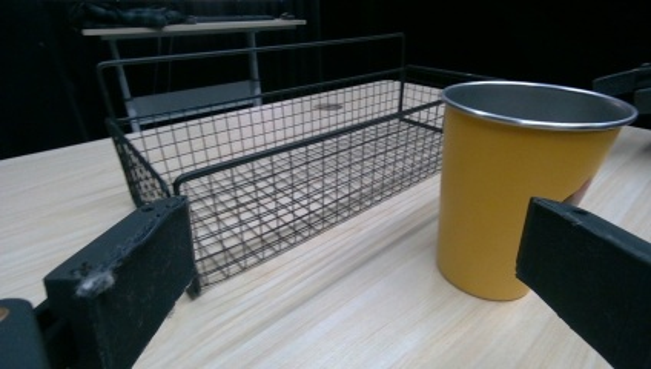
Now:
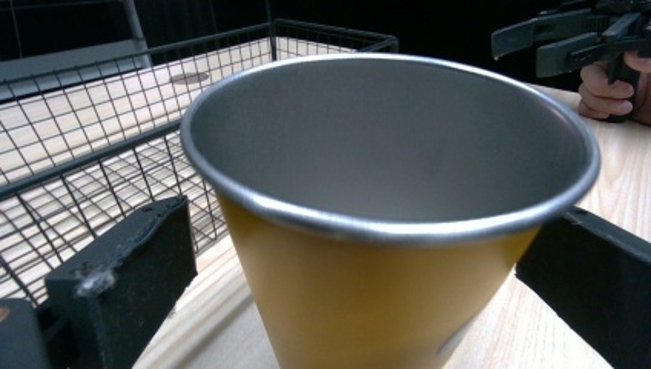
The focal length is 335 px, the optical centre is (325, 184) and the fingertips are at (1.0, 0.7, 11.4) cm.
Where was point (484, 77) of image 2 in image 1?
[578, 93]
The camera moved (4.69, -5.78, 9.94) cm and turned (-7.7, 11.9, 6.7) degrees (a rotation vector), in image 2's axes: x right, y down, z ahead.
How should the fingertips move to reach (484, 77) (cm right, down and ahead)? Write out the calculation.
In image 1: (578, 93)
Lens distortion: small
With the camera's turn undone = (578, 93) rotated by (7.7, -11.9, -6.7) degrees = (478, 33)
Shift in y = 33 - 77 = -44 px
Pixels from centre = 33 - 184 = -151 px
Depth = (focal length * move down - pixels from centre * move ahead) / shift = (335 * (-5.78) - (-151) * 9.94) / (-44) = (-1936.3 - (-1500.94)) / (-44) = -435.36 / (-44) = 9.9 cm
Right of the camera = (x - centre x) * depth / focal length = (484 - 325) * 9.9 / 335 = 4.7 cm
Down from the camera = (y - centre y) * depth / focal length = (77 - 184) * 9.9 / 335 = -3.2 cm
From the fingertips = (right, down, depth) - fingertips = (4.7, -3.2, 9.9) - (1.0, 0.7, 11.4) = (3.7, -3.9, -1.5) cm
Would the fingertips close on that exact spot? no
